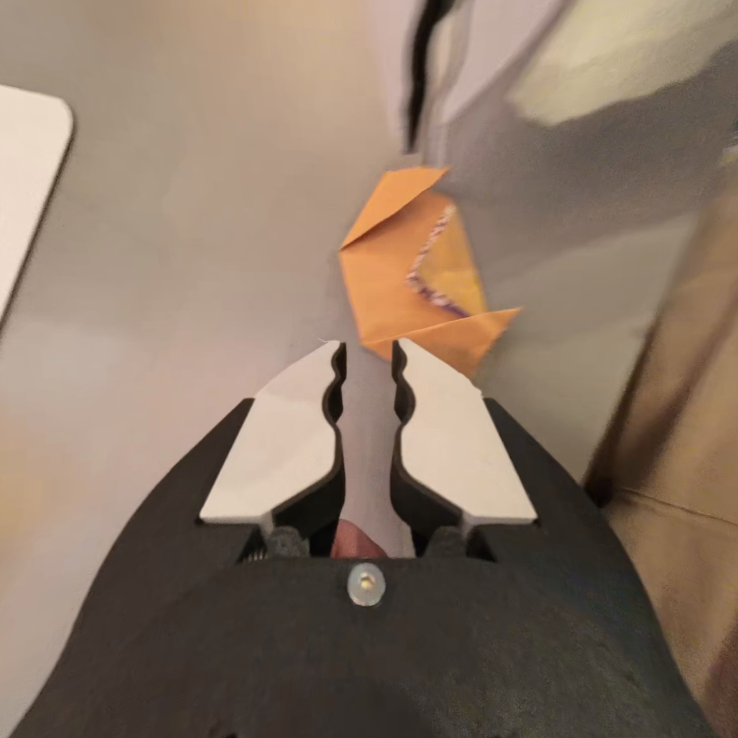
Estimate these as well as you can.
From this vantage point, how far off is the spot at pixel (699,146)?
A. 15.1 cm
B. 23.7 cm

A. 15.1 cm

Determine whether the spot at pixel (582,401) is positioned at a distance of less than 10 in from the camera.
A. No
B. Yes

B. Yes

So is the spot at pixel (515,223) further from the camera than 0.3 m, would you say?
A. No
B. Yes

A. No

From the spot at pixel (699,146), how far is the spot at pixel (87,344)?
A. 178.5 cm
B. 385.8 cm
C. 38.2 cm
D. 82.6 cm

C. 38.2 cm

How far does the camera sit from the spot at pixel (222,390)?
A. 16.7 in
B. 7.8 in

B. 7.8 in

